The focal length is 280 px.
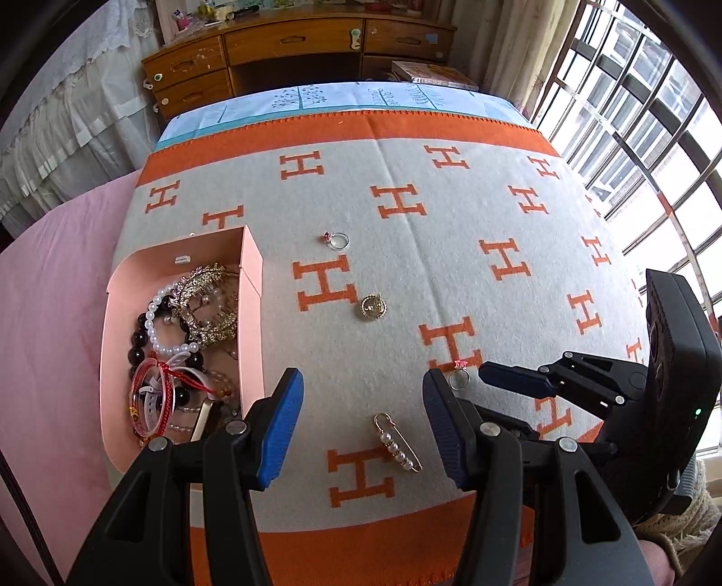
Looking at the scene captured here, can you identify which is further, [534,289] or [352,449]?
[534,289]

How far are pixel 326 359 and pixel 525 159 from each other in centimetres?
38.6

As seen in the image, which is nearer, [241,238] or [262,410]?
[262,410]

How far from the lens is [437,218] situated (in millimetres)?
251

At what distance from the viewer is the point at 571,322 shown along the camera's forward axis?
0.219 metres

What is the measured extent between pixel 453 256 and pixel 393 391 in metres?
0.129

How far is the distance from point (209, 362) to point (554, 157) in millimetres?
545

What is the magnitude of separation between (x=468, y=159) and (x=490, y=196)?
0.214 feet

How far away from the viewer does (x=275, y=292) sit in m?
0.214

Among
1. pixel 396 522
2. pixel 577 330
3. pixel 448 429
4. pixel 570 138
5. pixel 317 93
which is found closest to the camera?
pixel 448 429

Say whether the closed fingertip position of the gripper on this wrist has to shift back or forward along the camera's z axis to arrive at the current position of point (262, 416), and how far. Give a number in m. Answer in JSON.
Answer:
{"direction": "back", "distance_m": 0.047}

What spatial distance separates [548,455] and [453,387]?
13.5 cm

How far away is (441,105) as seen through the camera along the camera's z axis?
352 millimetres

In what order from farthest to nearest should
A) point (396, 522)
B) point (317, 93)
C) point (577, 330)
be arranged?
1. point (317, 93)
2. point (577, 330)
3. point (396, 522)

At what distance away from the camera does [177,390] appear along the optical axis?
165 mm

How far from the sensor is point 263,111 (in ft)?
1.051

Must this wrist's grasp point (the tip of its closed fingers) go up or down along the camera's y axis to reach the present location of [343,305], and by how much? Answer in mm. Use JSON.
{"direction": "up", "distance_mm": 35}

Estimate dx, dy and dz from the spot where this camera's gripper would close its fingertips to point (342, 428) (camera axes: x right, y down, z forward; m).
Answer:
(-0.011, 0.051, 0.049)

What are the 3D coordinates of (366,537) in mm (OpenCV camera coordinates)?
(5, 167, 148)

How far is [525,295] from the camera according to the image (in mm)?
226

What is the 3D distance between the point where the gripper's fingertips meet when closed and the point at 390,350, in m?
0.075

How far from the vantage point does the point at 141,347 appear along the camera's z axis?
181 mm

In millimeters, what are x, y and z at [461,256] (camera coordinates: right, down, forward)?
(92, -44, 236)

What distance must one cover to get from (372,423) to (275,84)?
124.1cm

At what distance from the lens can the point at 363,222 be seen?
243 millimetres

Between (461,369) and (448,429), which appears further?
(461,369)

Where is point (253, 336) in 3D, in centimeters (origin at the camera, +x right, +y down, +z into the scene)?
(-7.3, 2.1, 18.1)
